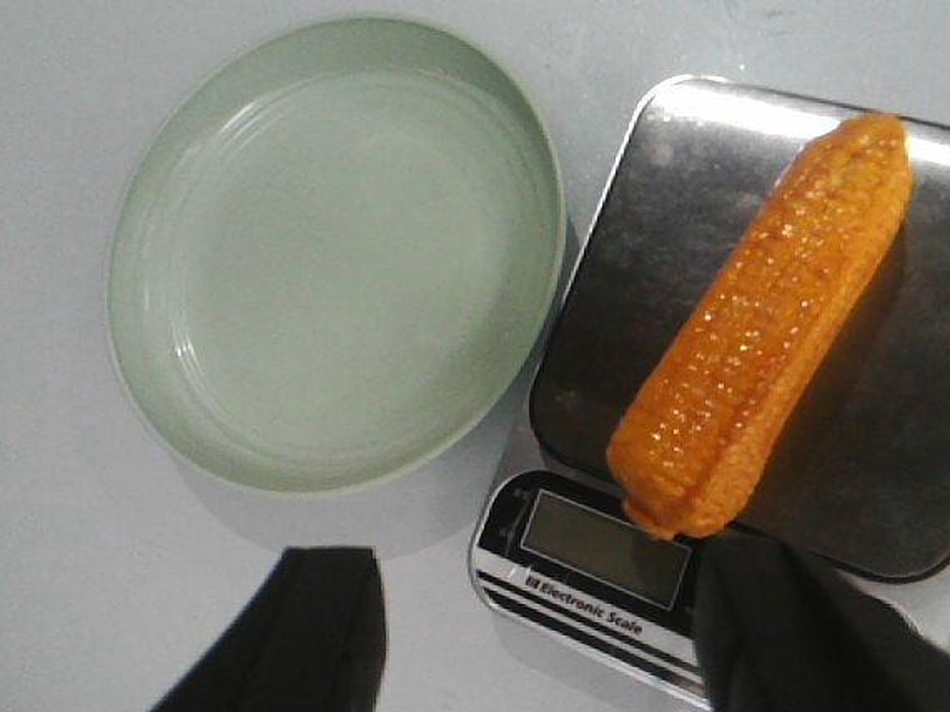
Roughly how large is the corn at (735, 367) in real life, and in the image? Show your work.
Actual size ≈ 13.6 cm
Edges: (646, 528), (878, 112)
Size in the image = √((878 - 646)² + (528 - 112)²) = 476 px
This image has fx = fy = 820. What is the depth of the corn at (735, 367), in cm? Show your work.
Distance = focal length × actual size / size in the image = 820 × 13.6 / 476 = 23.4 cm
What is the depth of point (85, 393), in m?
0.372
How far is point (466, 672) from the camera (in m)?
0.303
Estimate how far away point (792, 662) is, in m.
0.092
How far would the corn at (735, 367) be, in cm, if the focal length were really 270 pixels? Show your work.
Distance = focal length × actual size / size in the image = 270 × 13.6 / 476 = 7.7 cm
